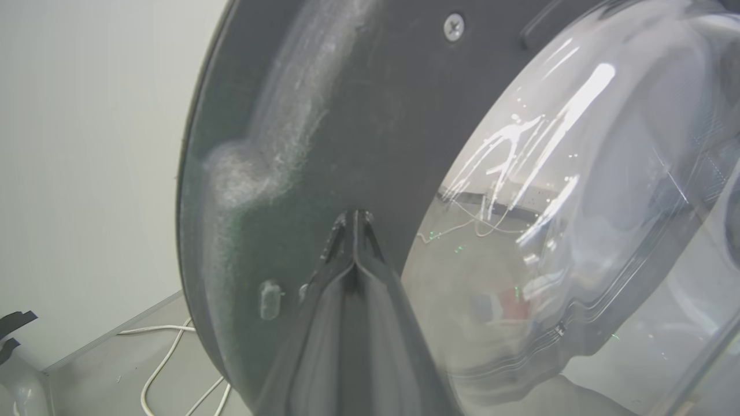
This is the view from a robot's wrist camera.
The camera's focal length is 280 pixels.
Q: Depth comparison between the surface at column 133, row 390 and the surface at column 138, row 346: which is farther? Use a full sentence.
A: Of the surface at column 133, row 390 and the surface at column 138, row 346, the one with the larger depth is the surface at column 138, row 346.
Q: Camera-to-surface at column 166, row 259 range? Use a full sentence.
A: Along the camera's viewing axis, the surface at column 166, row 259 is 71.3 centimeters out.
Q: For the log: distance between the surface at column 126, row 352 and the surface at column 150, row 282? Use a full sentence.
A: The distance separating the surface at column 126, row 352 and the surface at column 150, row 282 is roughly 17.9 centimeters.
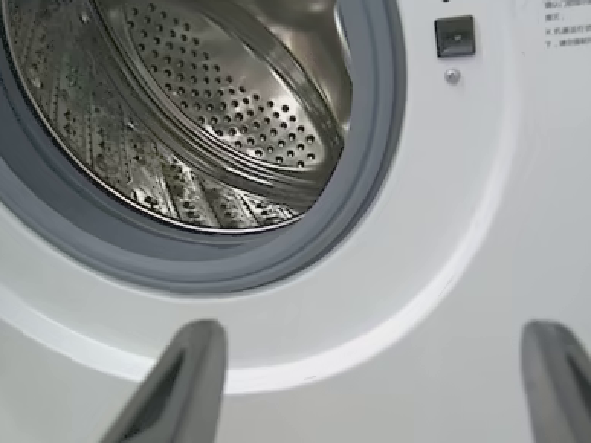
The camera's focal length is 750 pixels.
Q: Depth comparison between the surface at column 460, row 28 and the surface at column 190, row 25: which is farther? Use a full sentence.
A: Of the surface at column 460, row 28 and the surface at column 190, row 25, the one with the larger depth is the surface at column 190, row 25.
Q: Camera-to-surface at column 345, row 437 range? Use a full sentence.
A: Along the camera's viewing axis, the surface at column 345, row 437 is 57.7 centimeters out.
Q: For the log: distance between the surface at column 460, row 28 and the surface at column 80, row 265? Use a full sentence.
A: The distance separating the surface at column 460, row 28 and the surface at column 80, row 265 is roughly 34.4 centimeters.
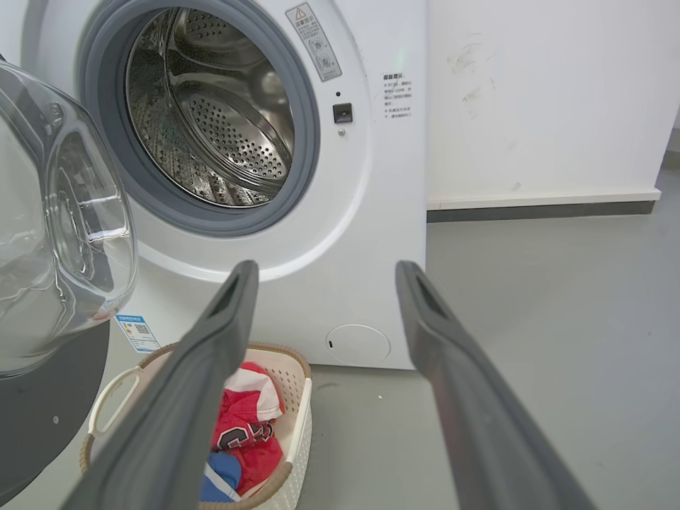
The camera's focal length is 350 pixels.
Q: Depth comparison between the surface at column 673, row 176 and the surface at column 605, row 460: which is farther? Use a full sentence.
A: Of the surface at column 673, row 176 and the surface at column 605, row 460, the one with the larger depth is the surface at column 673, row 176.
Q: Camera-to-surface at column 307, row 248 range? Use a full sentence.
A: Along the camera's viewing axis, the surface at column 307, row 248 is 53.4 centimeters out.
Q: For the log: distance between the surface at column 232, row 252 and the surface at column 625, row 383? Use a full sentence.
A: The distance separating the surface at column 232, row 252 and the surface at column 625, row 383 is roughly 70.3 centimeters.
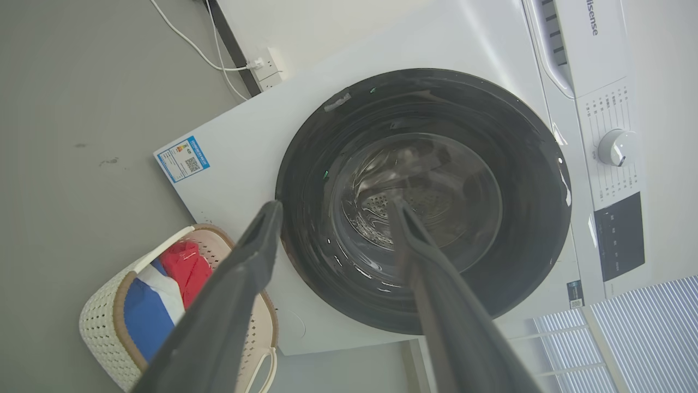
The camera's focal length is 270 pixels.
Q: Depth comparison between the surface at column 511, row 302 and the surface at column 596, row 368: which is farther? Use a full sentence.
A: Of the surface at column 511, row 302 and the surface at column 596, row 368, the one with the larger depth is the surface at column 596, row 368.
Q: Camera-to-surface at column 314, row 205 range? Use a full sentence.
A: Along the camera's viewing axis, the surface at column 314, row 205 is 49.5 centimeters out.
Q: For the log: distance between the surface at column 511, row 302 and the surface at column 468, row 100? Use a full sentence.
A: The distance separating the surface at column 511, row 302 and the surface at column 468, row 100 is roughly 35.9 centimeters.
